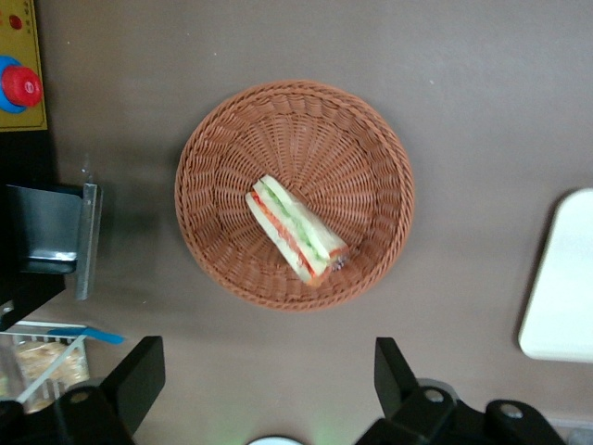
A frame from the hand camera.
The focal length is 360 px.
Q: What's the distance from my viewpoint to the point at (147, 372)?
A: Depth: 5.2 inches.
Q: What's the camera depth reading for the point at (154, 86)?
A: About 17.9 inches from the camera.
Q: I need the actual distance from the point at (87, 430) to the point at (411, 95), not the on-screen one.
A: Just about 18.0 inches.
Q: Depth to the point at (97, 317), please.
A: That's 22.6 inches.
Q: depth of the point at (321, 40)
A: Depth: 16.8 inches.
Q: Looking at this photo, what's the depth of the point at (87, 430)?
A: 3.4 inches from the camera.
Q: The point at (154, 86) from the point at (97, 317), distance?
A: Best guess: 14.7 inches.
